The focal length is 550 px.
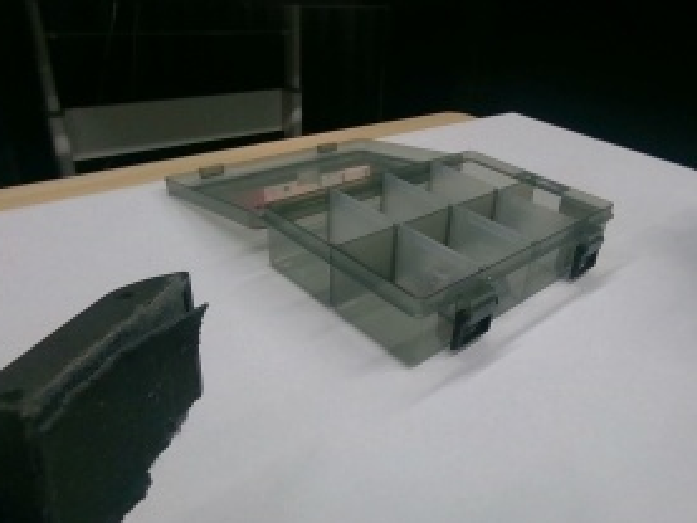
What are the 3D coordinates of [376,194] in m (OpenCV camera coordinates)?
(0.021, -0.048, 0.390)

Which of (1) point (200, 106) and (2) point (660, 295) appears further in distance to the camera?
(1) point (200, 106)

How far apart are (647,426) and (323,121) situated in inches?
84.70

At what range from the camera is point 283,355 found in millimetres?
276

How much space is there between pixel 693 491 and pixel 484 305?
0.120 meters

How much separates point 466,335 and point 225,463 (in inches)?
5.04

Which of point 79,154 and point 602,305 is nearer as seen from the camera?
point 602,305

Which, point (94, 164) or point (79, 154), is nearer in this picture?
point (79, 154)

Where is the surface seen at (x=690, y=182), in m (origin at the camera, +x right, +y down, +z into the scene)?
(0.351, -0.082, 0.520)

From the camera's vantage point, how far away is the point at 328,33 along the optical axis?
2.112 meters

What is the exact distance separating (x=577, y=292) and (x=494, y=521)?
182 mm

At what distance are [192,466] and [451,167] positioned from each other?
27.0cm

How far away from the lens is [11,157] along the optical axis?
153.0 cm

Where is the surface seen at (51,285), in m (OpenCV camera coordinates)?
(-0.163, 0.013, 0.325)

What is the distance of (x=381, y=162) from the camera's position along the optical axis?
503mm

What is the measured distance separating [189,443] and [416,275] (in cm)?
14.7

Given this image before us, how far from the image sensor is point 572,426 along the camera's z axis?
23.7cm

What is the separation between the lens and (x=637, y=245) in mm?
396

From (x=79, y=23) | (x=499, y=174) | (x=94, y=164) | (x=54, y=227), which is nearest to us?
(x=54, y=227)

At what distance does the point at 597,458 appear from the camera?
0.222 metres

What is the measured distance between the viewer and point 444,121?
27.98 inches

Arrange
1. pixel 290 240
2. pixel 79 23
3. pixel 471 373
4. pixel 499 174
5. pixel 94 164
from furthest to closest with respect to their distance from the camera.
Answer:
pixel 94 164, pixel 79 23, pixel 499 174, pixel 290 240, pixel 471 373

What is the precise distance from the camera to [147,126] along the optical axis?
5.967 ft
